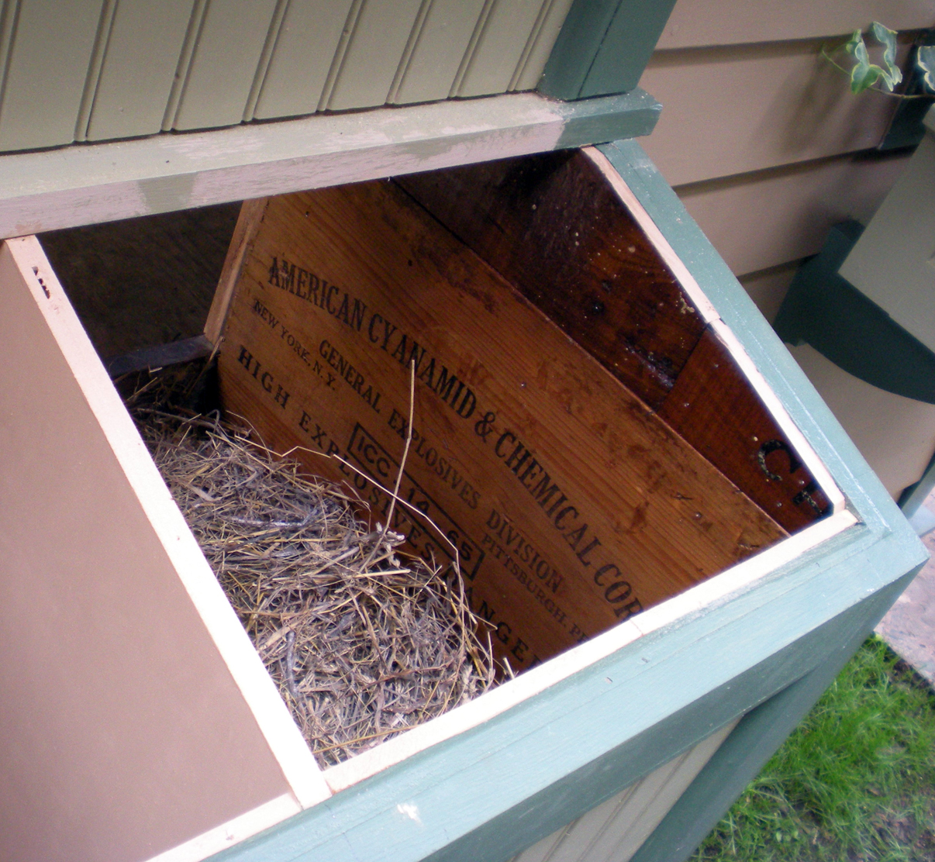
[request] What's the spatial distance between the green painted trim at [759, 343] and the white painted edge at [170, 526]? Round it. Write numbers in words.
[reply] forty-one centimetres
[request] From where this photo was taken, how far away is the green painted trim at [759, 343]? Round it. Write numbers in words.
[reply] eighty-nine centimetres
